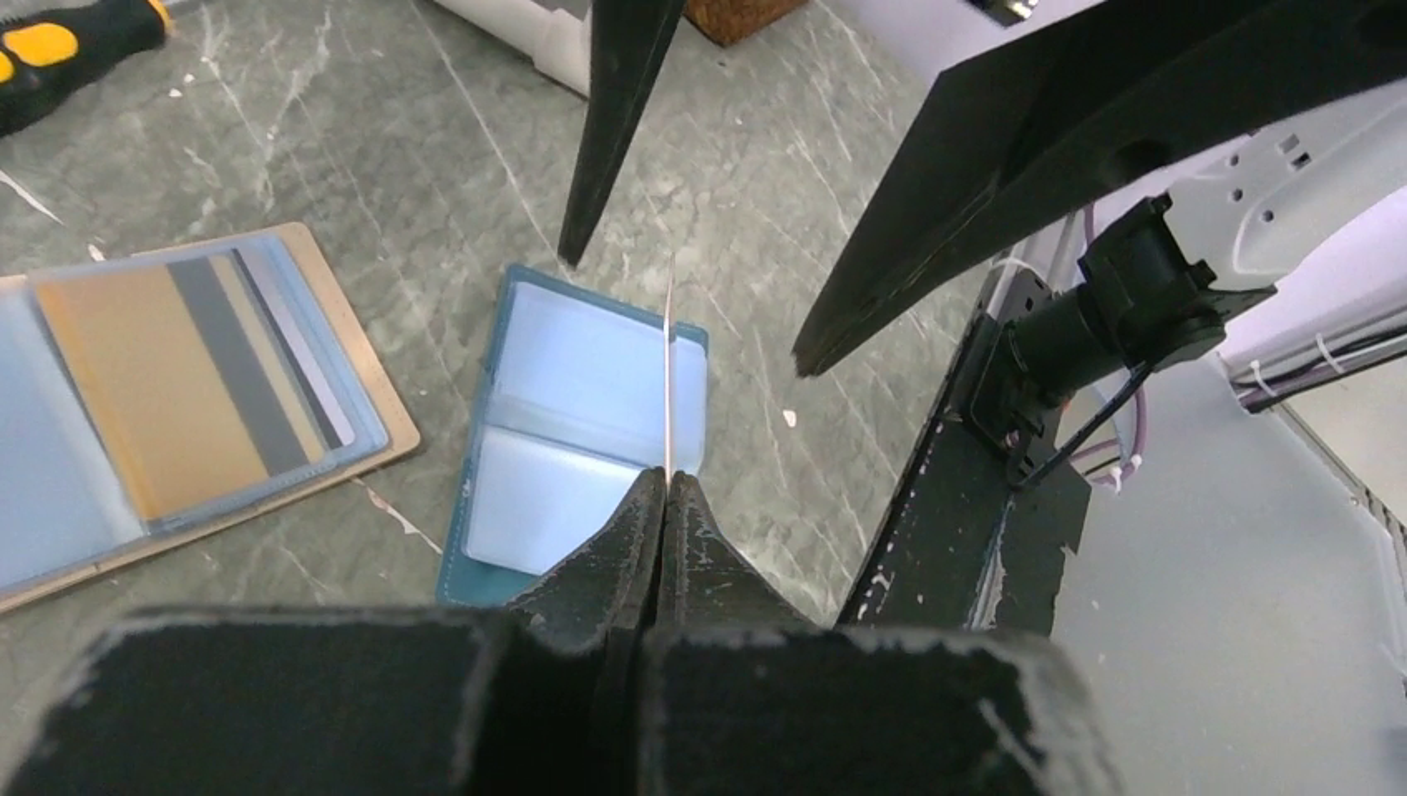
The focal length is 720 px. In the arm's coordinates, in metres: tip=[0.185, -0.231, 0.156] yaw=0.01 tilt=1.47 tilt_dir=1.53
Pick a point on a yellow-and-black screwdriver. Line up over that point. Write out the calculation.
Yellow-and-black screwdriver: at (65, 45)
Spot straight below the gripper: (491, 640)
Error right in the image ≈ -0.189 m
Error up in the image ≈ 0.171 m
Image right, in the arm's axes = (cos(yaw), sin(yaw)) = (cos(0.01), sin(0.01)) = (1.000, 0.010)
Image up, in the arm's axes = (-sin(yaw), cos(yaw)) = (-0.010, 1.000)
Move = error right · image right + error up · image up = -0.189 · (1.000, 0.010) + 0.171 · (-0.010, 1.000) = (-0.191, 0.169) m
New position = tip + move = (0.185, -0.231) + (-0.191, 0.169) = (-0.006, -0.062) m
Distance to move = √((-0.191)² + 0.169²) = 0.255 m
Already lined up (within 0.02 m)? 0.255 ≥ 0.02, so no
